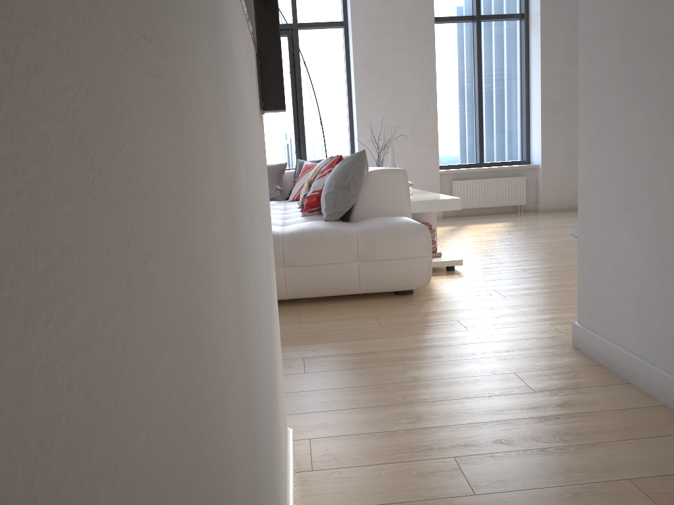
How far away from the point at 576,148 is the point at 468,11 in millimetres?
2210

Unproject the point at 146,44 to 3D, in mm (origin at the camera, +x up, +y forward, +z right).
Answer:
(85, 238, -78)

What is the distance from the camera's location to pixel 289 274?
127 inches

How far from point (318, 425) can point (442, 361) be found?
678mm

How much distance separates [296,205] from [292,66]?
117 inches

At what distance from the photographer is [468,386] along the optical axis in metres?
2.01

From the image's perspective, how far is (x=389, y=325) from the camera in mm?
2789

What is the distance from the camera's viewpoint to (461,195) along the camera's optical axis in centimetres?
735

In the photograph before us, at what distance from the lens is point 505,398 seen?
189 cm

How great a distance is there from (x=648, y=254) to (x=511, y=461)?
0.82m

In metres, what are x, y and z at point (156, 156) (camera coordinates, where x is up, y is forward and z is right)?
(0.04, 0.24, -0.07)

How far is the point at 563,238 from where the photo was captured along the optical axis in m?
5.15

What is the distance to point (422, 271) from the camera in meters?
3.28

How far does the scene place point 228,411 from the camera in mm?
406

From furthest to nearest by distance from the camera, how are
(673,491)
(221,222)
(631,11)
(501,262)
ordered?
1. (501,262)
2. (631,11)
3. (673,491)
4. (221,222)

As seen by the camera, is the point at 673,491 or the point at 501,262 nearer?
the point at 673,491

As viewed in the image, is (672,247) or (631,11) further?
(631,11)

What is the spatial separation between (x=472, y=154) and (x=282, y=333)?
220 inches

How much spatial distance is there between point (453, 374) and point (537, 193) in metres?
5.92

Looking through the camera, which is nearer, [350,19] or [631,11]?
[631,11]

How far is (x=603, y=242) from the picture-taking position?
2.09m

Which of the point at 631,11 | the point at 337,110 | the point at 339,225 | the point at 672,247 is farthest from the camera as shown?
the point at 337,110

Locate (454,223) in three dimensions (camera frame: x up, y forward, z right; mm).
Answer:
(340, 6786, 1366)
